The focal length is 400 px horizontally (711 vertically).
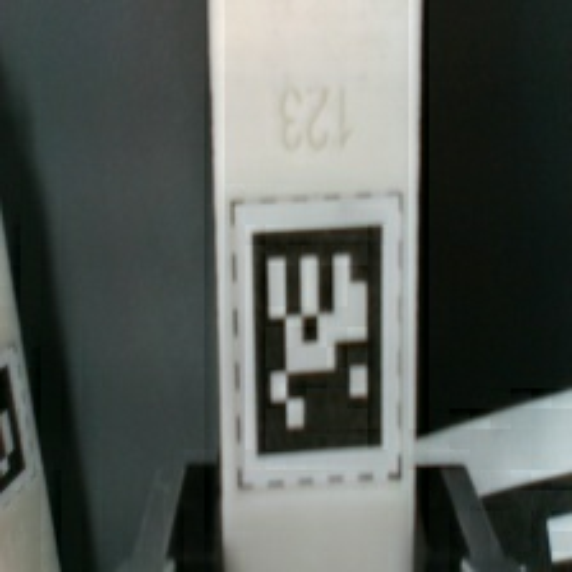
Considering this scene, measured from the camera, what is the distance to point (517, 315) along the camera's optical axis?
8.9 cm

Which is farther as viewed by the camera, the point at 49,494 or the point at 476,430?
the point at 49,494

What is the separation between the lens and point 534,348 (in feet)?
0.293

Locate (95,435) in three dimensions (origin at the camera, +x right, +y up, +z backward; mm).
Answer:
(-61, -27, -128)

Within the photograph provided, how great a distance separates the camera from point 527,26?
0.267 feet

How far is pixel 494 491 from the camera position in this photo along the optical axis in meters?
0.095

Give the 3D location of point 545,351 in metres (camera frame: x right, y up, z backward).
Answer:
(0.056, -0.009, -0.089)

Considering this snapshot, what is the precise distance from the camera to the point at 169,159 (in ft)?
0.352

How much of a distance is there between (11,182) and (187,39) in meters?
0.065

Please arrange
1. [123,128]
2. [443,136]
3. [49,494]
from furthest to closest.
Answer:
[49,494] → [123,128] → [443,136]

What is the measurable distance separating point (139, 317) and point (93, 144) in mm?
30

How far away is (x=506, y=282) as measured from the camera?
89 millimetres

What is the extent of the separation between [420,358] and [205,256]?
0.057 m

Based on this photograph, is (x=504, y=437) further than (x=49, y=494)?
No

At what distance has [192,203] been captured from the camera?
0.352 ft

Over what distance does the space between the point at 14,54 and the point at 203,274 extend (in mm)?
67

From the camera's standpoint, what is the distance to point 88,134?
0.113 m

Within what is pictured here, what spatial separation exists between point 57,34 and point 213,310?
61 mm

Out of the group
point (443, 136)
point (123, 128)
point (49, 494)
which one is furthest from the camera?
point (49, 494)

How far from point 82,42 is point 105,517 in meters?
0.083

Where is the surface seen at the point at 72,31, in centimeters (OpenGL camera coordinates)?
(-5.9, 3.8, -11.0)

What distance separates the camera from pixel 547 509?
3.63 inches

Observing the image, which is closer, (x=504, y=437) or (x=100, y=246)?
(x=504, y=437)
